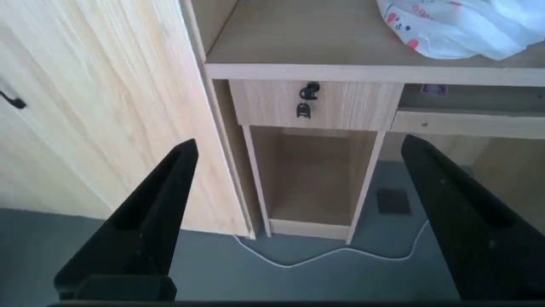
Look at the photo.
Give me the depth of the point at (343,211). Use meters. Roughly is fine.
around 0.82 meters
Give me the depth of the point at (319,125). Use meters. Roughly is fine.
around 0.50 meters
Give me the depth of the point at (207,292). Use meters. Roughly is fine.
around 0.80 meters
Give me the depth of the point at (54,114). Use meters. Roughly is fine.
around 0.54 meters
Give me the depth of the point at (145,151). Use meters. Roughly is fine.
around 0.59 meters
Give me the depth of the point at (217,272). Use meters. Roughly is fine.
around 0.83 meters
